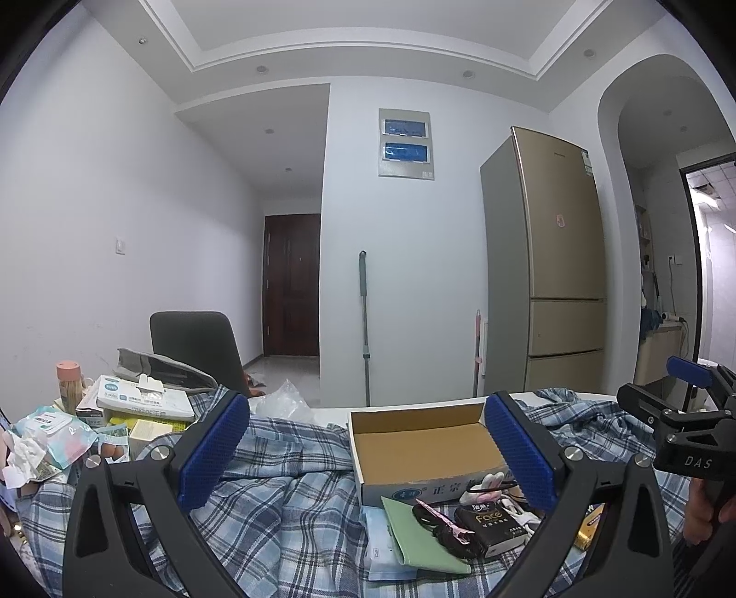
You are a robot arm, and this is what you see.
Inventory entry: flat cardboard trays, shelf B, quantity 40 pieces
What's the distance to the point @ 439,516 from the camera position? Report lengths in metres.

0.204 metres

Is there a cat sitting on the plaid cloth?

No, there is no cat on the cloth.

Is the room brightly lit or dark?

The room is fairly bright, with even, cool-toned light.

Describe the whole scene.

A table covered with a blue plaid cloth holds an open cardboard box, a group of small items in front of it and a clutter of packages on the left. Dark gripper jaws with blue pads reach in from the bottom, and part of another gripper held by a hand shows on the right. Behind the table are a dark chair, white walls, a brown door and a tall gold-coloured fridge.

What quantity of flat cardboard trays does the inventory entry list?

The entry lists 40 pieces.

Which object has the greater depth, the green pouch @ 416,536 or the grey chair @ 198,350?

the grey chair

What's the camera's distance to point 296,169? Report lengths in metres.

2.992 metres

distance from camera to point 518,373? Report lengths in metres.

1.152 metres

